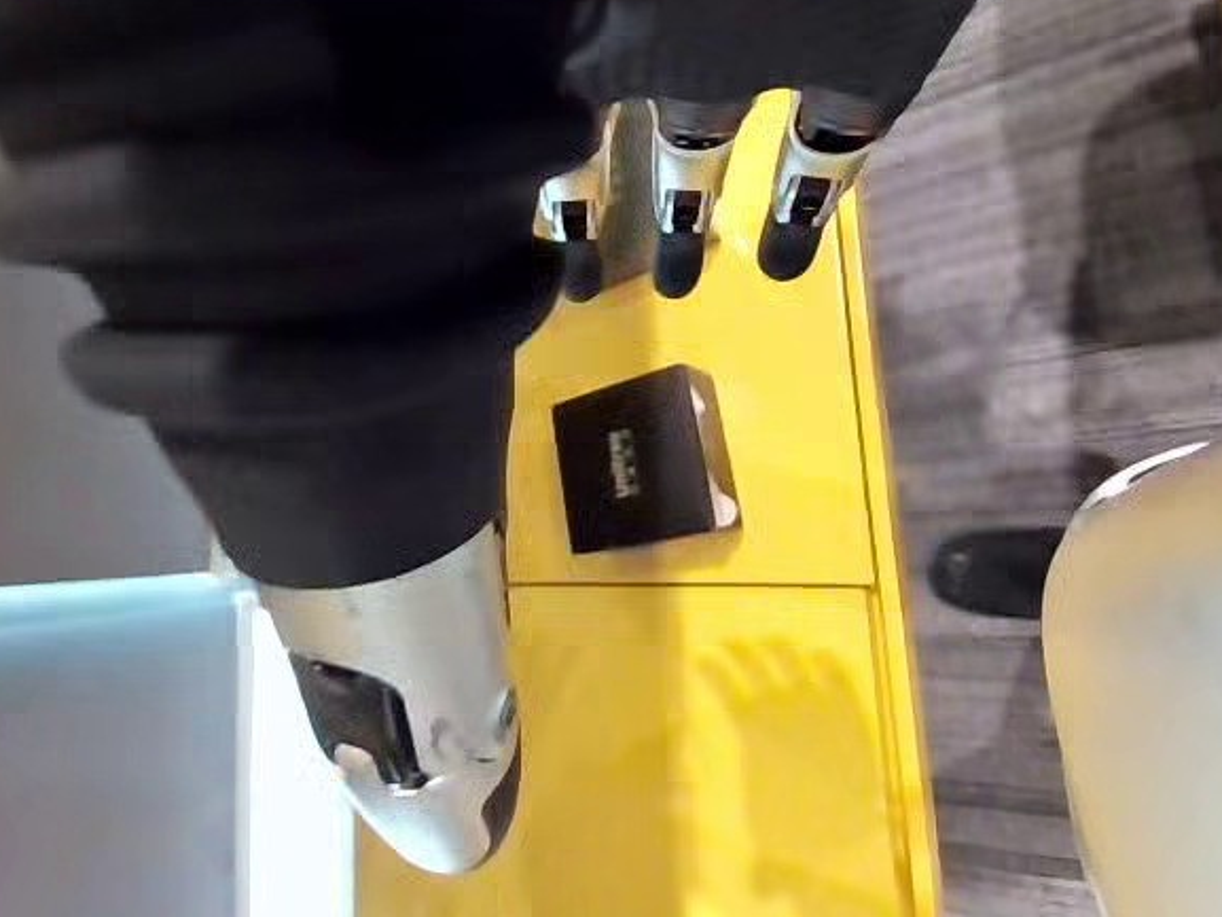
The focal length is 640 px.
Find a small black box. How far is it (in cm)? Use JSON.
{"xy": [642, 456], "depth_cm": 41.7}
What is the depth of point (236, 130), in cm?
4.2
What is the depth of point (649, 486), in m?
0.413
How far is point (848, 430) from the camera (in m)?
0.380
